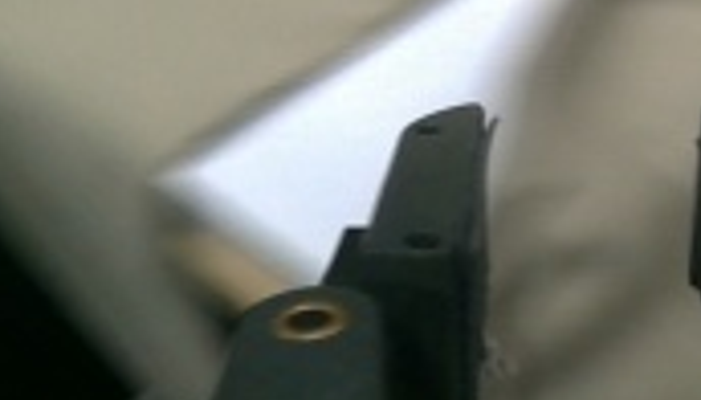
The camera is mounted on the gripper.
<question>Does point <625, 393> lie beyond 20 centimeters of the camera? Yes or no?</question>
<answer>No</answer>
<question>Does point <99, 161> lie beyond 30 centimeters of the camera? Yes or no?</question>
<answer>No</answer>
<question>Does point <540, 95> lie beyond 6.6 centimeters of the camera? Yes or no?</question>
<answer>Yes</answer>
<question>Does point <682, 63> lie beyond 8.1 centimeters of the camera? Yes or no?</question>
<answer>Yes</answer>
